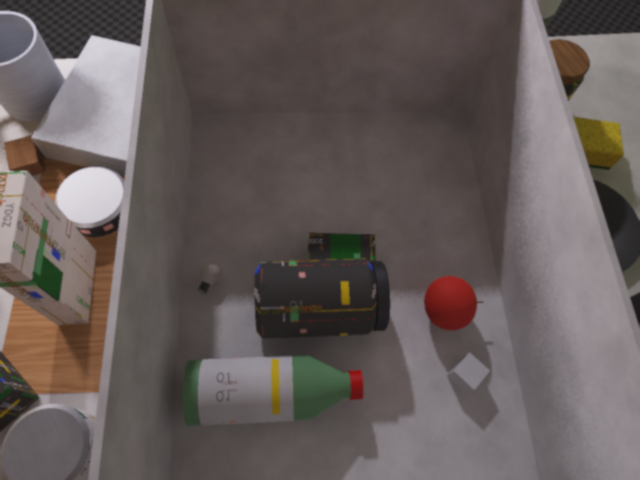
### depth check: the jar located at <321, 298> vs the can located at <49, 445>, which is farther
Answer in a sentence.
Of the pair the jar located at <321, 298> and the can located at <49, 445>, the one farther out is the jar.

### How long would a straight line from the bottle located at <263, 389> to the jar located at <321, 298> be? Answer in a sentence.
The Euclidean distance from the bottle located at <263, 389> to the jar located at <321, 298> measures 4.2 in.

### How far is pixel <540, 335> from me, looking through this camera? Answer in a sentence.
The depth of pixel <540, 335> is 21.2 in.

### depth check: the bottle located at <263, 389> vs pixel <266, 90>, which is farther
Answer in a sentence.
Comparing how far the bottle located at <263, 389> and pixel <266, 90> are from the camera, the farther is pixel <266, 90>.

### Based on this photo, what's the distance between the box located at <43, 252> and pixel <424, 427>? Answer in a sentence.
From the box located at <43, 252> to pixel <424, 427> it is 16.9 in.

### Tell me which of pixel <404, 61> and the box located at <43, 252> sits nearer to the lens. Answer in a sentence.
Pixel <404, 61> and the box located at <43, 252> differ in depth, and the closer of them is the box located at <43, 252>.

